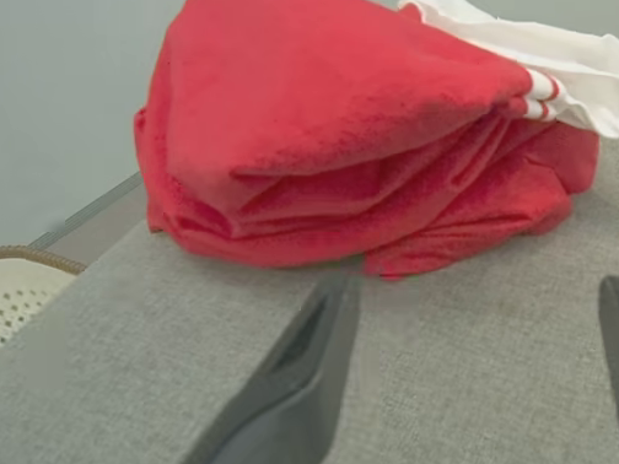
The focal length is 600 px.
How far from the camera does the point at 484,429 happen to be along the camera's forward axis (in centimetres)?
18.6

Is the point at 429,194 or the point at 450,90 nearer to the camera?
the point at 450,90

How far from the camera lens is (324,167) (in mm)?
204

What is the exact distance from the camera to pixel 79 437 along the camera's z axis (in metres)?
0.219

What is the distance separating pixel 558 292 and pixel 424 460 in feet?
0.274

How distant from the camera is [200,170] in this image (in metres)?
0.218

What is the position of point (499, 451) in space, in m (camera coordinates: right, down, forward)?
(0.059, 0.069, 0.179)

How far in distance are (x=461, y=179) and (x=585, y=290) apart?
65 millimetres

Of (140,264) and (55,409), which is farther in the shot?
(140,264)

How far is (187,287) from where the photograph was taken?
0.868 ft

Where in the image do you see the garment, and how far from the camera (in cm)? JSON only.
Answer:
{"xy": [335, 122], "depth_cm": 19.7}

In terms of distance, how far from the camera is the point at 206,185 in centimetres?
21.8

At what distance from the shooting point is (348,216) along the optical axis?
23.1 centimetres

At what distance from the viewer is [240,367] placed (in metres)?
0.228

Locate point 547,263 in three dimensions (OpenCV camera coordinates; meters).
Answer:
(0.095, 0.012, 0.230)

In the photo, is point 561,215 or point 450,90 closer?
point 450,90

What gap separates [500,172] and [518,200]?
14mm
